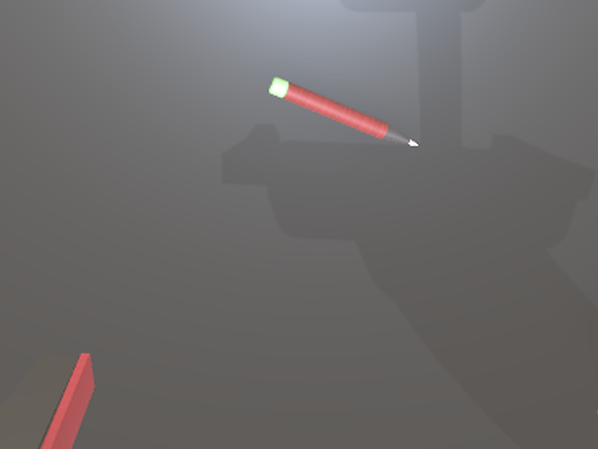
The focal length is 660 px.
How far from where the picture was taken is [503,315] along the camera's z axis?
18.45 inches

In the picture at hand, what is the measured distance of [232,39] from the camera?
1.172 ft

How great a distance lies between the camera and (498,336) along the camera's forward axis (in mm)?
480

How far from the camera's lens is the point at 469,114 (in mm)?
381

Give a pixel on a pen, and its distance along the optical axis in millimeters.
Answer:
(336, 111), 371 millimeters

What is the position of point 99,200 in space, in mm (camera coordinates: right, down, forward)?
(-129, -16, 419)

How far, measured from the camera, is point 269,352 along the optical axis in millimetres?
495

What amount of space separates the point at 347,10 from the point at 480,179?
13.4 cm

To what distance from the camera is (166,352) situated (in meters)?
0.50

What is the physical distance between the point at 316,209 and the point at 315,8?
0.422 feet

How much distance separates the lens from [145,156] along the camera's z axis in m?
0.40

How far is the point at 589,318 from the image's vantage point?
46.9cm

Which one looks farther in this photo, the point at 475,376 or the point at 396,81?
the point at 475,376

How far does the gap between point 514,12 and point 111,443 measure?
1.504 feet

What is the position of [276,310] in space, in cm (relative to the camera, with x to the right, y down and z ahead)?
(-1.6, 6.1, 47.1)

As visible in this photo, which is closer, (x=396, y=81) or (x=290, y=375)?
(x=396, y=81)

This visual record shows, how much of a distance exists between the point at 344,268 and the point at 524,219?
0.12 m
